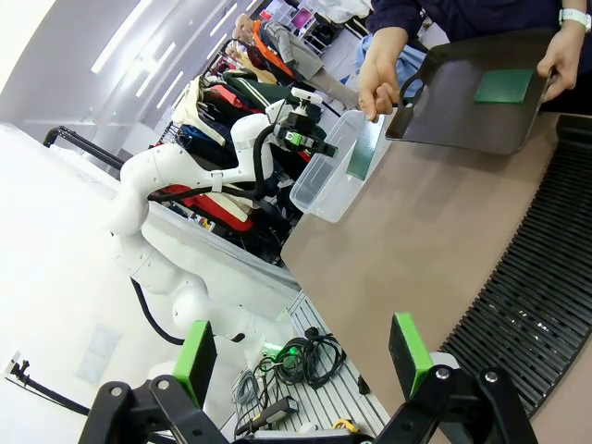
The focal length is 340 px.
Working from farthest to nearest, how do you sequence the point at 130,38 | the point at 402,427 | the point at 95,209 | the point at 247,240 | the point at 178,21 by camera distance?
1. the point at 178,21
2. the point at 130,38
3. the point at 247,240
4. the point at 95,209
5. the point at 402,427

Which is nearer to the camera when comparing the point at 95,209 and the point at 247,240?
the point at 95,209

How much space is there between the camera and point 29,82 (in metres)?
1.599

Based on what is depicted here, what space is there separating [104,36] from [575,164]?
336.6 centimetres

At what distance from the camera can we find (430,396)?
0.090m

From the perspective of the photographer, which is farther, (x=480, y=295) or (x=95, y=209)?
(x=95, y=209)

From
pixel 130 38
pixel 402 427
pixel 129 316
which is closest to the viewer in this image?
pixel 402 427

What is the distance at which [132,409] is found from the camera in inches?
3.78

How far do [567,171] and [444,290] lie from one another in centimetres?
27.8

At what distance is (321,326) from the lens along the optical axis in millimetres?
960

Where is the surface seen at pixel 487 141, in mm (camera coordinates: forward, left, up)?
(480, -317, 146)

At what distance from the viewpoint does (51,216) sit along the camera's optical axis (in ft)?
5.328

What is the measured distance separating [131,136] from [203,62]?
2.325 meters

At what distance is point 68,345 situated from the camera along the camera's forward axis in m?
1.837

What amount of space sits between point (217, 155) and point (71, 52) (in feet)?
5.318

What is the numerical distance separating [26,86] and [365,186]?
234.2cm

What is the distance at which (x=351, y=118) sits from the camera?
3.073ft

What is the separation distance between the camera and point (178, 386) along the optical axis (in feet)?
0.343

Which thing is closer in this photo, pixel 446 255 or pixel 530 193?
pixel 530 193

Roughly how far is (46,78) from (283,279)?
2.371m

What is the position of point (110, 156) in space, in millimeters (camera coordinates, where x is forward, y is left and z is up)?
(2013, 1281, 495)

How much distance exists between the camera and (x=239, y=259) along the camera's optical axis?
2214 millimetres

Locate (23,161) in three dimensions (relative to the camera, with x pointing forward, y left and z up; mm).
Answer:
(1477, 1627, 401)
